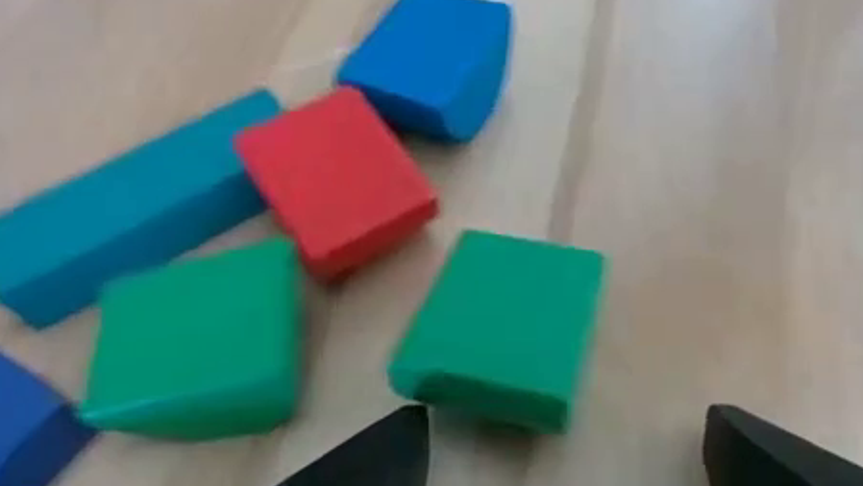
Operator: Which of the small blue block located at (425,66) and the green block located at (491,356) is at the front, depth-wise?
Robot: The green block
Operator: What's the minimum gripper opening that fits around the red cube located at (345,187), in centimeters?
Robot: 2.9 cm
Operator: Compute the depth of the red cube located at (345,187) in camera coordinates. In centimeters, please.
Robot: 12.8 cm
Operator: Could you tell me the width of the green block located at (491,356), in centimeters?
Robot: 3.1 cm
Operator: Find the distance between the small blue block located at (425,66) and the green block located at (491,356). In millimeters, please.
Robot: 77 mm
